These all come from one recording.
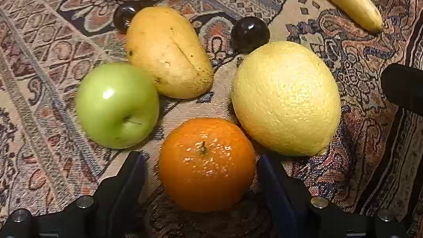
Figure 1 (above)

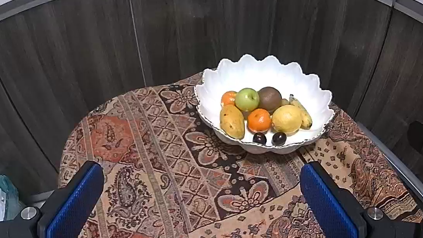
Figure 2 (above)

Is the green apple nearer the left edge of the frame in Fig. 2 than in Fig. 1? No.
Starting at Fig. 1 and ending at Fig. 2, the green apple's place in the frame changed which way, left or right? Right.
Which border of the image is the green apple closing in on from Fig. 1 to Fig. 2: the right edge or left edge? Right edge.
